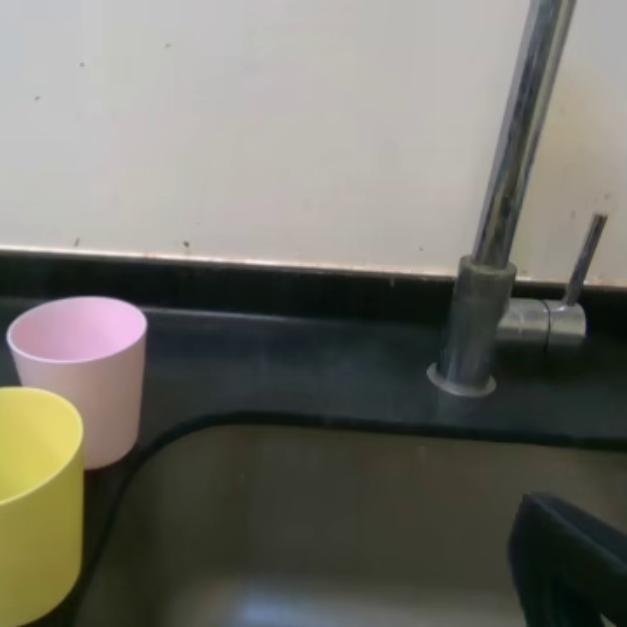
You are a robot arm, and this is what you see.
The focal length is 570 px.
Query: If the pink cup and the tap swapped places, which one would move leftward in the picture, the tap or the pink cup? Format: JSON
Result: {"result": "the tap"}
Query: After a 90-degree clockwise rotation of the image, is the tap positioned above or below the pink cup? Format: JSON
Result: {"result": "below"}
